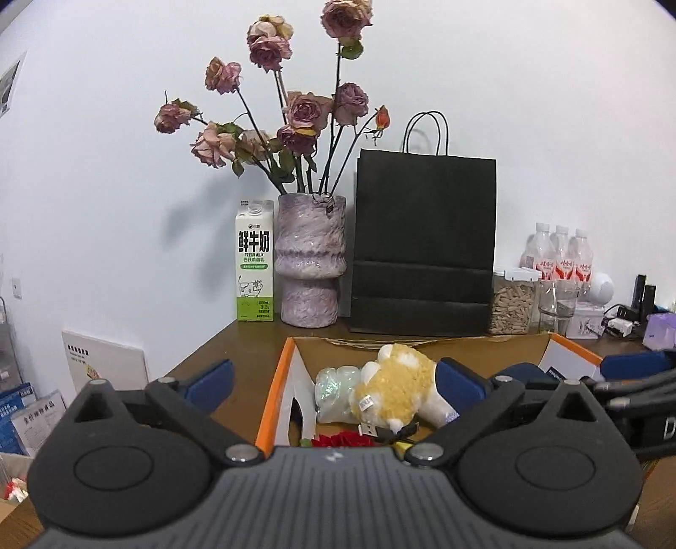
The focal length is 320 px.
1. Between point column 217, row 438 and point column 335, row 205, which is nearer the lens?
point column 217, row 438
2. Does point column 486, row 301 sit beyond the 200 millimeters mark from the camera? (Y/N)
Y
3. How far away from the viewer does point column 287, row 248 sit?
555 millimeters
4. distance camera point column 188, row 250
703 millimeters
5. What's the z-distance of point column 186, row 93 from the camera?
632 millimeters
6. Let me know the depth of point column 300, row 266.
549 millimeters
